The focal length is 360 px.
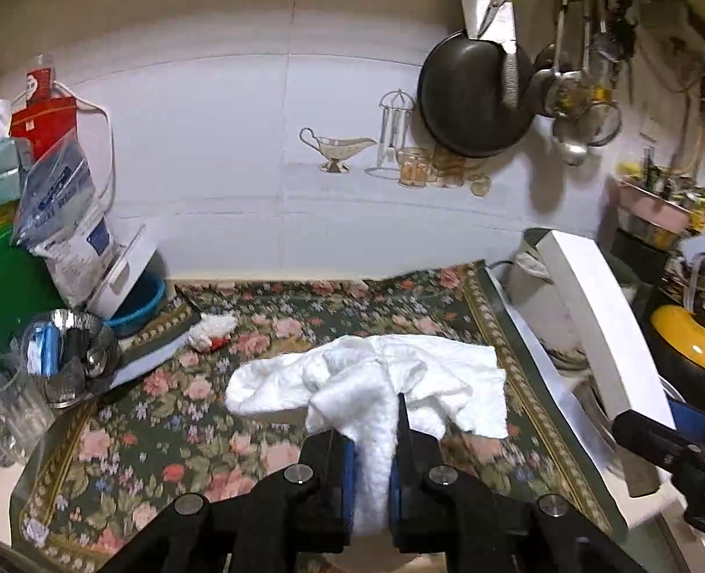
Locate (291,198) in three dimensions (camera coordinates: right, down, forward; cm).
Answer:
(-10.5, -15.1, 59.9)

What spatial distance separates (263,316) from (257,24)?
0.498 meters

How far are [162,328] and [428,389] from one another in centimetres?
55.0

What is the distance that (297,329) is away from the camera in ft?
1.944

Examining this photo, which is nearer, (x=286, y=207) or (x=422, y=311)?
(x=286, y=207)

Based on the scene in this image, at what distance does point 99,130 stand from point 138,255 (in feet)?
0.847

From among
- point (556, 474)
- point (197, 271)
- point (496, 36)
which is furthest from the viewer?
point (197, 271)

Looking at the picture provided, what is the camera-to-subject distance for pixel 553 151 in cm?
58.9

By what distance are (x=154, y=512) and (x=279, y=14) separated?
68.0 centimetres

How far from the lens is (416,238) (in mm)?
663

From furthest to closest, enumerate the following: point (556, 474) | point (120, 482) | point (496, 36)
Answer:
point (496, 36)
point (556, 474)
point (120, 482)

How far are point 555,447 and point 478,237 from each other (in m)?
0.423

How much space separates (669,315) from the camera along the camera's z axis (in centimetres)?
48.1

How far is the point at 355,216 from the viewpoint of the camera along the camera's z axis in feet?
2.069

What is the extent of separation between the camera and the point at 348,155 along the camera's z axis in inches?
22.51

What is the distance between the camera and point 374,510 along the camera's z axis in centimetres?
8.4

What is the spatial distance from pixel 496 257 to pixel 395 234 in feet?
0.744

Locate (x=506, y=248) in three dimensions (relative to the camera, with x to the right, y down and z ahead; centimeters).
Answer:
(31.7, -8.2, 69.5)

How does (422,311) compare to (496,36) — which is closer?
(496,36)

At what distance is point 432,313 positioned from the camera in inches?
26.26

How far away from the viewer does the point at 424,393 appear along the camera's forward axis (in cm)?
11.6

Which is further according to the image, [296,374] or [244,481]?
[244,481]

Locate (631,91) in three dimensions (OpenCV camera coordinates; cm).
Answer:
(53.0, -39.9, 46.0)
